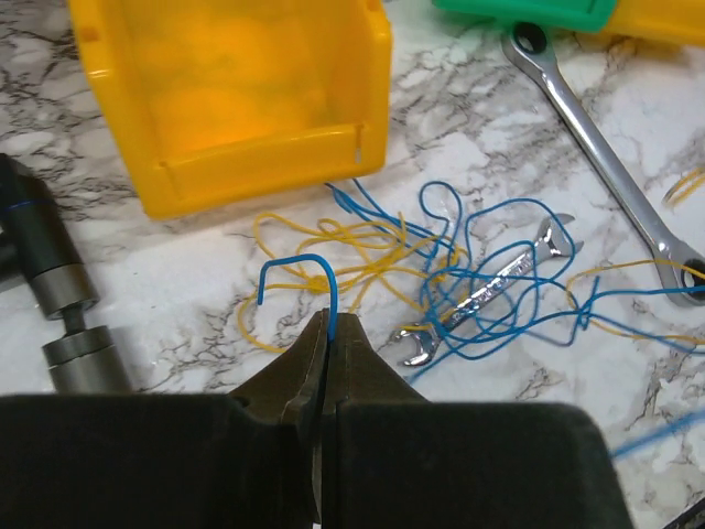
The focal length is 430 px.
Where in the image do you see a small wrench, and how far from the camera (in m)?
(485,292), 0.259 m

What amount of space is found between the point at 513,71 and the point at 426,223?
134 mm

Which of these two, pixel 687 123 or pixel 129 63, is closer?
pixel 129 63

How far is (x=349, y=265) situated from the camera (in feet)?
0.796

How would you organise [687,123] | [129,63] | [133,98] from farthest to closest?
[687,123] → [129,63] → [133,98]

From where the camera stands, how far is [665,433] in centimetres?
27.2

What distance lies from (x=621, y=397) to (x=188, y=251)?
274mm

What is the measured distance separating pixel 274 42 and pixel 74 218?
0.150 meters

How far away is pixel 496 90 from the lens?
290mm

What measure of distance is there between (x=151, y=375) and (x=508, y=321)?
7.86 inches

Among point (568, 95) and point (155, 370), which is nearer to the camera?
point (155, 370)

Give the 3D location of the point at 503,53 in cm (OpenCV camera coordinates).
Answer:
(10.3, -15.1, 29.8)

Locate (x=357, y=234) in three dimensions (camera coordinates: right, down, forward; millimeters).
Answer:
(1, -20, 247)

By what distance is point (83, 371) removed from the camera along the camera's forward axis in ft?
0.587

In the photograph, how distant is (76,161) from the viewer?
0.219 m

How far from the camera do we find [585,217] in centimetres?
28.8

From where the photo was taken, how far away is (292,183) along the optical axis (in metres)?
0.214

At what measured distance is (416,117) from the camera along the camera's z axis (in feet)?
0.891
